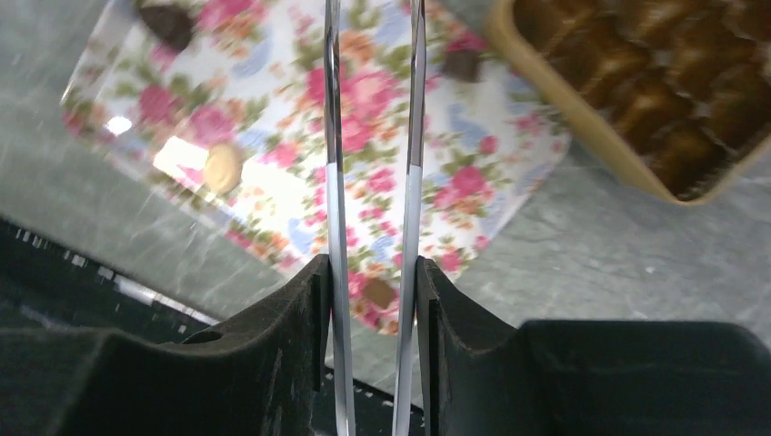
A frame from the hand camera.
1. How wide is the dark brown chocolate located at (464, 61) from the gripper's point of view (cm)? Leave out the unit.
2.3
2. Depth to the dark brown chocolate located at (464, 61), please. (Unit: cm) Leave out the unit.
25.9
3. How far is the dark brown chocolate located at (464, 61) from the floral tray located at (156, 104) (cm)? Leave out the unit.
21.4
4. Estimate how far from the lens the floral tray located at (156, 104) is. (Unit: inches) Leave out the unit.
10.8
